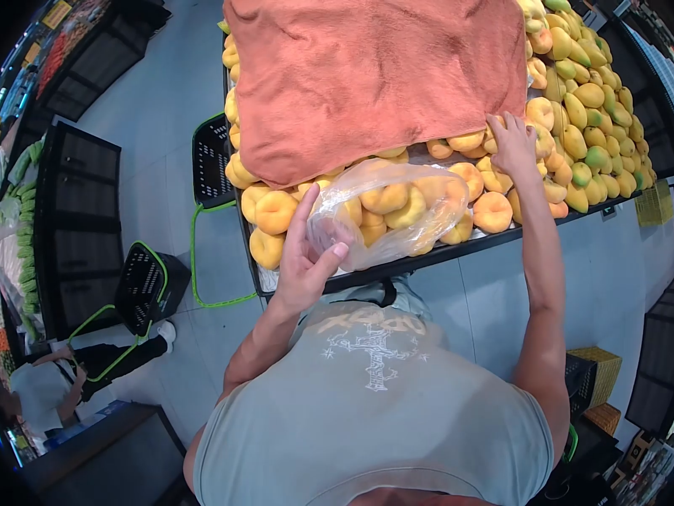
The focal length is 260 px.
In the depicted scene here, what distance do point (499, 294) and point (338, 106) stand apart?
144.8 centimetres

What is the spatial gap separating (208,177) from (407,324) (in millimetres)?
1258

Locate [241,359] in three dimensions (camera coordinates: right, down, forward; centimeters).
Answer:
(-14.7, 16.1, 35.0)

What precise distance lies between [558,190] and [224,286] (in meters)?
1.764

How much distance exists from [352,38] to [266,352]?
1.655 feet

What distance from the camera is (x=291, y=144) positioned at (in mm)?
384

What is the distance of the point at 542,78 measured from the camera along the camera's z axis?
0.336m

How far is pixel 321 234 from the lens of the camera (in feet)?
0.980

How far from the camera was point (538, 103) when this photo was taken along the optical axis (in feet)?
1.192

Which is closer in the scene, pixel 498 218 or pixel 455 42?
pixel 455 42

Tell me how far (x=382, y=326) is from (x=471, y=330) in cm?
130.9

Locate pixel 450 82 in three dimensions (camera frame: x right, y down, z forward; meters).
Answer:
(0.192, -0.296, 0.343)

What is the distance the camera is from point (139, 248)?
120.8 centimetres

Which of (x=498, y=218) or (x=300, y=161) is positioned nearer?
(x=300, y=161)

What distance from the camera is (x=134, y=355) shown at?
1.416 meters

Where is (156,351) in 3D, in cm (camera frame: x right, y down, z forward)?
(-137.9, 73.6, 149.3)

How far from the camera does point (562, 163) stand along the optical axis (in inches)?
14.17

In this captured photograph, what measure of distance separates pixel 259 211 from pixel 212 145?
42.81 inches

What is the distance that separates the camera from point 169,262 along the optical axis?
4.643ft

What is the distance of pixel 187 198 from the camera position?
5.468 feet
